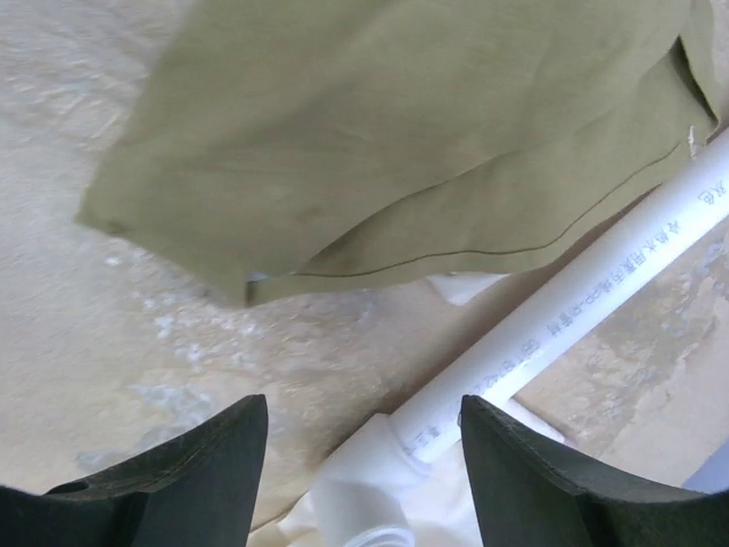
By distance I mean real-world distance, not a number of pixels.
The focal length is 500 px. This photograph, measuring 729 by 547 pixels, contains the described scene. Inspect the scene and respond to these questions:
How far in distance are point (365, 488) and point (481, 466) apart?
84 millimetres

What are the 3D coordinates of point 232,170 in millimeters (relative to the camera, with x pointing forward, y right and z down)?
(127, -34, -26)

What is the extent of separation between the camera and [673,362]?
273 millimetres

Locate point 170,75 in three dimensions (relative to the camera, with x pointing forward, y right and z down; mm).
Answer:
(132, -51, -52)

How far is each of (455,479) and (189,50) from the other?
212 millimetres

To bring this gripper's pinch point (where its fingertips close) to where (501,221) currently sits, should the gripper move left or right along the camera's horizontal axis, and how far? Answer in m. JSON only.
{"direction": "right", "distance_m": 0.043}

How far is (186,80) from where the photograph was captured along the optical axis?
0.13 meters

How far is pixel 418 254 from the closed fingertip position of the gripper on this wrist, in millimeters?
51

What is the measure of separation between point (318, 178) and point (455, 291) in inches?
3.16

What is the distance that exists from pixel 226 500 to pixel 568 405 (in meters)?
0.21

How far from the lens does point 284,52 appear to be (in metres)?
0.13

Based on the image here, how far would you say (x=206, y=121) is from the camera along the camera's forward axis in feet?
0.41

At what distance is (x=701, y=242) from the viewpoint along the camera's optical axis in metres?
0.23

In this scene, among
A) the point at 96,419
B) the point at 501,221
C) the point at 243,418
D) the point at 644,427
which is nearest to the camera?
the point at 243,418

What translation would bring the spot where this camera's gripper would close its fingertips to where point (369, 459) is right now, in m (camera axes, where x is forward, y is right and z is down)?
(0.051, 0.002, 0.037)

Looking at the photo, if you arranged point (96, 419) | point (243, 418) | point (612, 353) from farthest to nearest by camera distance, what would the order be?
1. point (612, 353)
2. point (96, 419)
3. point (243, 418)

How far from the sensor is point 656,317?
24.9 centimetres

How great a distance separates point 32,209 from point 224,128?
6.5 centimetres

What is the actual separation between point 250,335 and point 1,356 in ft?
0.26

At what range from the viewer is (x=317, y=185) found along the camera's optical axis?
136 mm

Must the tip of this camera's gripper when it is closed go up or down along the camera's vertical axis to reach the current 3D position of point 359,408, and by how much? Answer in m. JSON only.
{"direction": "down", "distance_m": 0.021}

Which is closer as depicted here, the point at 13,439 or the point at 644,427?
the point at 13,439

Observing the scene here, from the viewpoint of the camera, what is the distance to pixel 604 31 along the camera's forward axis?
0.12 metres

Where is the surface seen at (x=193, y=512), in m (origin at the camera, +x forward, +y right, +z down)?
(0.085, -0.030, 0.041)

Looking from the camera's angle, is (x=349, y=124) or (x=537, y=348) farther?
(x=537, y=348)

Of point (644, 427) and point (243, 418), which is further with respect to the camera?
point (644, 427)

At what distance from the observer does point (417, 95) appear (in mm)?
127
